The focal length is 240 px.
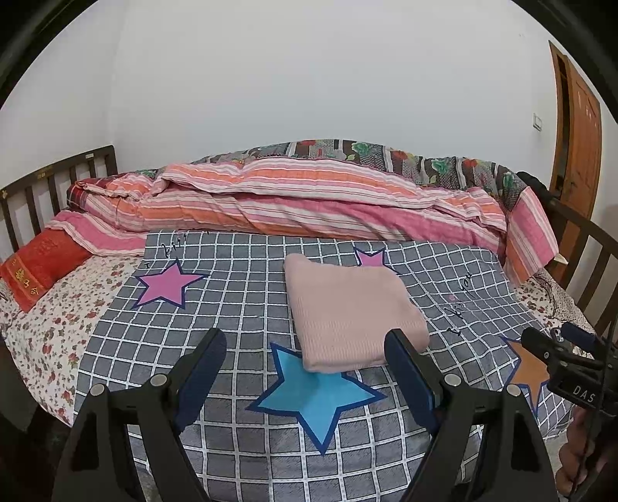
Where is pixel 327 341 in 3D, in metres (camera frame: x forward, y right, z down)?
(0.298, 0.029, 0.095)

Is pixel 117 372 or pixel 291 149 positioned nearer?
pixel 117 372

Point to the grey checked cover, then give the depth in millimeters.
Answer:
(232, 309), 404 millimeters

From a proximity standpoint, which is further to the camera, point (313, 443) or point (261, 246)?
point (261, 246)

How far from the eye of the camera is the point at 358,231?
23.46 inches

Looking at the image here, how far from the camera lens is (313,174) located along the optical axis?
22.77 inches

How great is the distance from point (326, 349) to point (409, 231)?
42.9 cm

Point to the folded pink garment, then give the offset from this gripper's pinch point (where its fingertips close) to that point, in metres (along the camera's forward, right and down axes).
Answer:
[353, 312], offset (0.226, 0.075, 0.033)

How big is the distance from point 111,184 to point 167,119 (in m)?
0.40

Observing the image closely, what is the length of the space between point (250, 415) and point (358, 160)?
0.67m

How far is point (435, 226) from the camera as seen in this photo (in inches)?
22.56

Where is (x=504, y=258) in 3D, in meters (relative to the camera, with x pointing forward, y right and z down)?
(0.562, 0.637, -0.033)

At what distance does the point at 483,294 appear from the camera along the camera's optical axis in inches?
18.63

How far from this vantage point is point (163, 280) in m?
0.45

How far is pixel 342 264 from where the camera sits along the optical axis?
0.55m

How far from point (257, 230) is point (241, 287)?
19.6cm

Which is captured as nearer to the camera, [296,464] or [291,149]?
[296,464]

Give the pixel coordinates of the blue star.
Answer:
(317, 394)

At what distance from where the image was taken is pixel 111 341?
29.1 centimetres

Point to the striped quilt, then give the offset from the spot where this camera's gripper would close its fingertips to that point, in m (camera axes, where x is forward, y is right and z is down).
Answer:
[301, 204], offset (0.447, -0.009, -0.195)

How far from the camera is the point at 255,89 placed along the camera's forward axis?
0.69 metres
